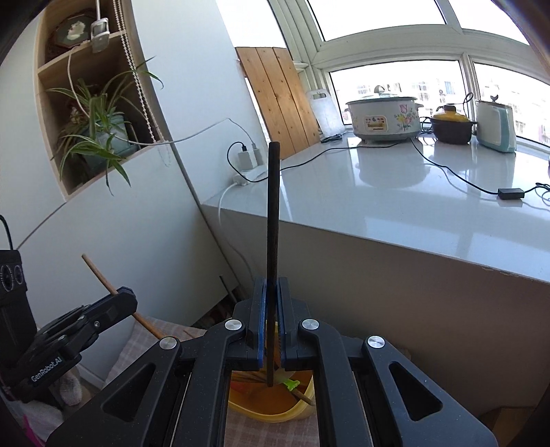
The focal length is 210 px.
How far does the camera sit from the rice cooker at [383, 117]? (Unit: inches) Approximately 19.9 inches.
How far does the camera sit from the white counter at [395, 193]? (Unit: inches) Approximately 12.1 inches.
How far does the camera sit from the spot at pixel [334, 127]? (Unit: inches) Approximately 33.1 inches.
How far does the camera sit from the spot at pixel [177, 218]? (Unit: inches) Approximately 20.7 inches.
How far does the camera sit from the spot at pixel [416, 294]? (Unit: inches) Approximately 8.4 inches.
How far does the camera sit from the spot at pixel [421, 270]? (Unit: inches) Approximately 7.7 inches.
